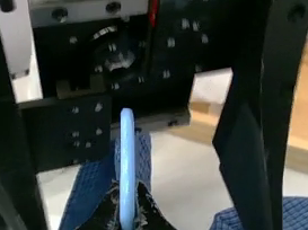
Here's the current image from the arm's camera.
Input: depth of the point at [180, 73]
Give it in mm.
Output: Around 195 millimeters.
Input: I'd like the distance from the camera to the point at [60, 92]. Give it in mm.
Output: It's roughly 183 millimeters from the lens.
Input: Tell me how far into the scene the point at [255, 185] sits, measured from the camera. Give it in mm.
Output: Its depth is about 198 millimeters.
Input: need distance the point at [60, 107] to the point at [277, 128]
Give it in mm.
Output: Around 91 millimeters.
